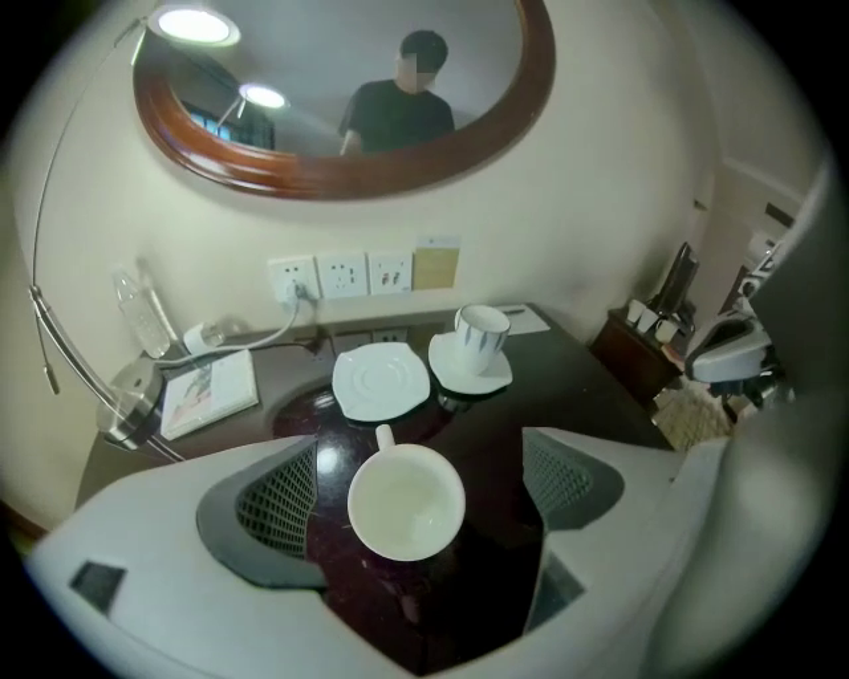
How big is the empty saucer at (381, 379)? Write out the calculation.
Actual span ≈ 14.5 cm
Opposite edges: (335, 397), (425, 367)
Span in pixels = √((425 − 335)² + (397 − 367)²) = 95 px
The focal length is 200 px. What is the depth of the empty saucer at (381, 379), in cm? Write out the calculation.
Distance from the camera = focal length × actual span ÷ span in pixels = 200 × 14.5 ÷ 95 = 30.5 cm
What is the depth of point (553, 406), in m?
0.29
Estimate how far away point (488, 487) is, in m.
0.19
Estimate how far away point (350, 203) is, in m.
0.30
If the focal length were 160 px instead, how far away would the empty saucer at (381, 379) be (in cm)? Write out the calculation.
Distance from the camera = focal length × actual span ÷ span in pixels = 160 × 14.5 ÷ 95 = 24.4 cm
